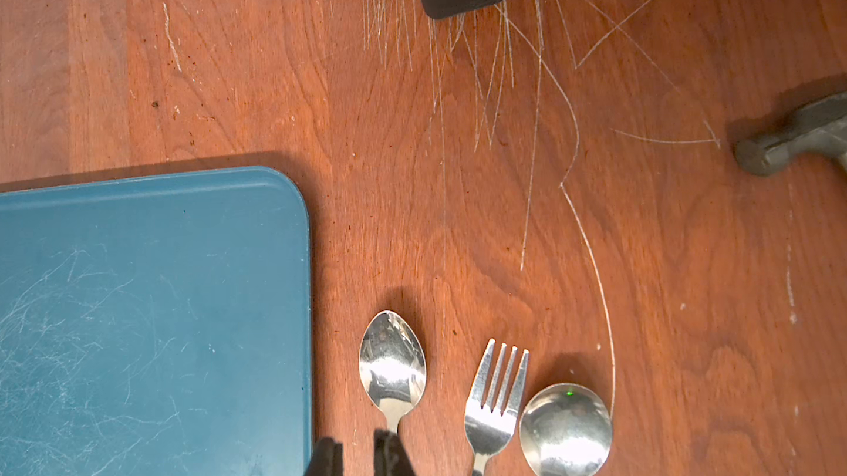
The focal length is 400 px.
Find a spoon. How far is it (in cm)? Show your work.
Pixel: (394, 365)
Opposite edges: (363, 385), (423, 353)
Span in the image = √((423 - 363)² + (385 - 353)²) = 68 px
Actual span ≈ 3.5 cm
Distance = focal length × actual span / span in the image = 400 × 3.5 / 68 = 20.6 cm
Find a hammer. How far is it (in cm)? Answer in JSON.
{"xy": [828, 128], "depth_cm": 15.1}
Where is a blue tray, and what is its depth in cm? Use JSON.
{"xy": [128, 365], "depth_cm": 25.8}
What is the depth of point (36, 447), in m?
0.28
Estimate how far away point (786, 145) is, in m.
0.15
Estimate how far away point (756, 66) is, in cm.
17.3
